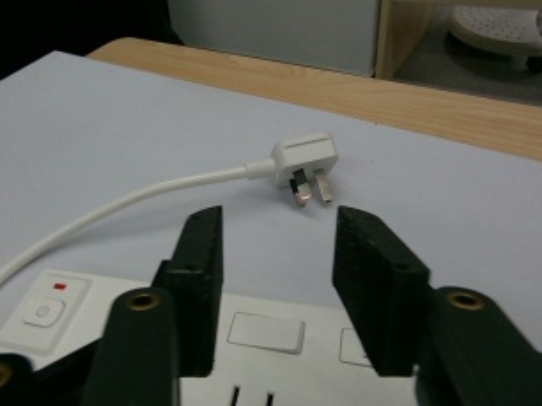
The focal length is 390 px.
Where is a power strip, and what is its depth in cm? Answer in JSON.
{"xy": [291, 376], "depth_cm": 13.9}
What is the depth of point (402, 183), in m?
0.233
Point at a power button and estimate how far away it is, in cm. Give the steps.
Pixel: (43, 307)
Opposite edges: (23, 312), (61, 312)
Size in pixels = 61 − 23 = 38 px
Actual size ≈ 1.8 cm
Distance from the camera = focal length × actual size / size in pixels = 390 × 1.8 / 38 = 18.5 cm
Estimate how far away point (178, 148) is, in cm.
29.1
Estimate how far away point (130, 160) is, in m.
0.290
